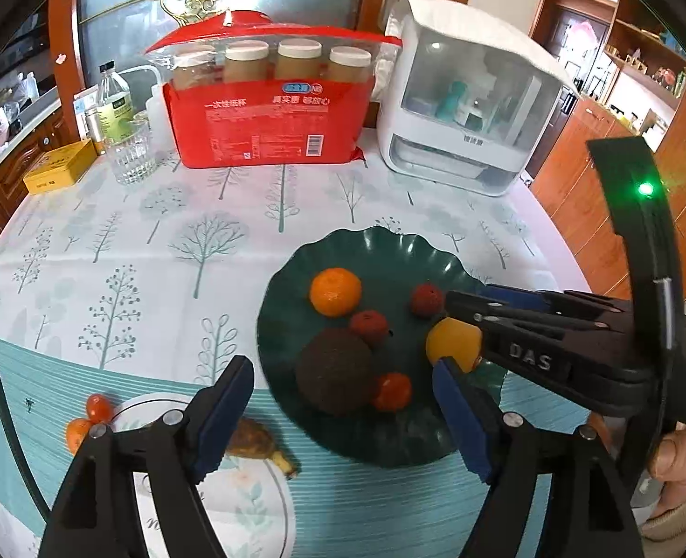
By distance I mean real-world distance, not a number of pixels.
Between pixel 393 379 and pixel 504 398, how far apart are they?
0.14 metres

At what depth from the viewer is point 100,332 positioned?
8.59 inches

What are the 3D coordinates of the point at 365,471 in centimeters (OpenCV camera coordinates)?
(1.9, 15.7, 19.7)

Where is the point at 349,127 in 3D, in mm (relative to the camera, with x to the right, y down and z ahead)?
(10, -221, 376)

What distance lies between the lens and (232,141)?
1.162 ft

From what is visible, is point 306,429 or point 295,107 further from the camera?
point 295,107

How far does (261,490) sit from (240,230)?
0.903 ft

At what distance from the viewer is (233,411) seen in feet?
0.29

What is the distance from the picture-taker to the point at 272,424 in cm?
20.9

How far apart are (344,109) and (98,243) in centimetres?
38.2

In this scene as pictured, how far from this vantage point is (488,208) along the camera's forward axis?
43.5 cm

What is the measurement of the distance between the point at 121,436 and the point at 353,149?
0.46 metres

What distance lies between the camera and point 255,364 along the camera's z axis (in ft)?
0.78

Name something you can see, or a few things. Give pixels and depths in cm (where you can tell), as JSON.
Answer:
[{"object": "bottle", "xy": [112, 105]}, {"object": "dark green scalloped plate", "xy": [388, 249], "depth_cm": 31.5}, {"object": "big yellow fruit", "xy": [453, 343], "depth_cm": 22.6}, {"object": "yellow box", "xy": [62, 166]}, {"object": "little tomato", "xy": [391, 391], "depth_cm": 21.0}, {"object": "glass", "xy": [129, 154]}]

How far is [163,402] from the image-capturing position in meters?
0.20

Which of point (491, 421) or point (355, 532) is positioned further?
point (355, 532)

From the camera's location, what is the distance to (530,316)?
0.11 metres

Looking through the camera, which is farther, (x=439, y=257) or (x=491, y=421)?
(x=439, y=257)
